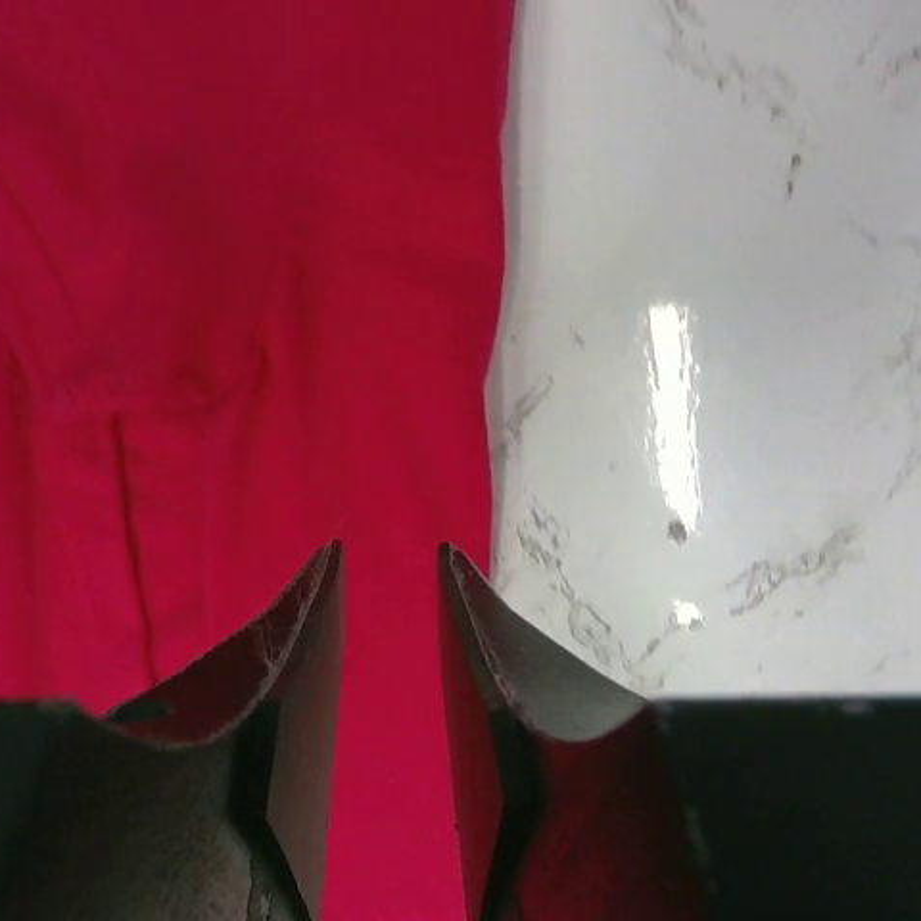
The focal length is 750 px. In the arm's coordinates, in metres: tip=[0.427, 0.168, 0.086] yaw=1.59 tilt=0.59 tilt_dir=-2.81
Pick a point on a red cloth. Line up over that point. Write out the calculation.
Red cloth: pixel (142, 292)
Going straight down, the gripper lands at: (436, 466)
Gap right in the image ≈ -0.080 m
Gap up in the image ≈ 0.048 m
Image right, in the arm's axes = (cos(yaw), sin(yaw)) = (cos(1.59), sin(1.59)) = (-0.019, 1.000)
Image up, in the arm's axes = (-sin(yaw), cos(yaw)) = (-1.000, -0.019)
Move = gap right · image right + gap up · image up = -0.080 · (-0.019, 1.000) + 0.048 · (-1.000, -0.019) = (-0.046, -0.081) m
New position = tip + move = (0.427, 0.168) + (-0.046, -0.081) = (0.381, 0.087) m
Length of the move = √((-0.046)² + (-0.081)²) = 0.093 m
Lined up before moving (within 0.02 m)? 0.093 ≥ 0.02, so no
